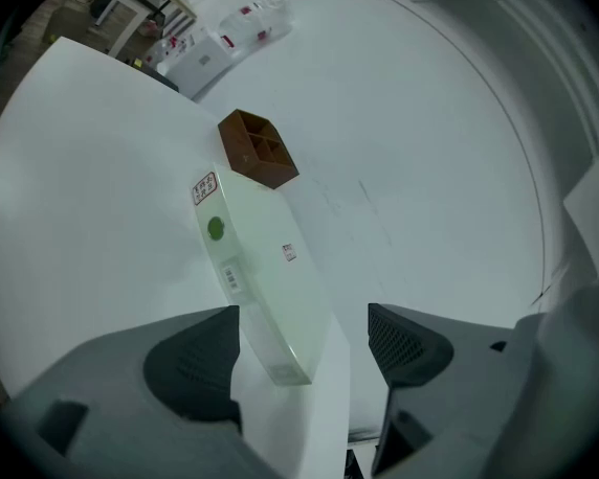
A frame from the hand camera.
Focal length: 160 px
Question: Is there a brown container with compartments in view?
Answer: Yes, there is a small brown container divided into compartments.

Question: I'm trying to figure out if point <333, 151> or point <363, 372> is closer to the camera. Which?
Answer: point <333, 151>

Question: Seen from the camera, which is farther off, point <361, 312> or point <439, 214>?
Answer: point <361, 312>

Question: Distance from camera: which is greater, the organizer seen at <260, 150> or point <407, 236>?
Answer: point <407, 236>

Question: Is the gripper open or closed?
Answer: It is open.

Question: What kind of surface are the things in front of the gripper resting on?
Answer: They are resting on a smooth, plain white surface.

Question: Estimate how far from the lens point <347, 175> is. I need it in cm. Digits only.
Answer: 58.9

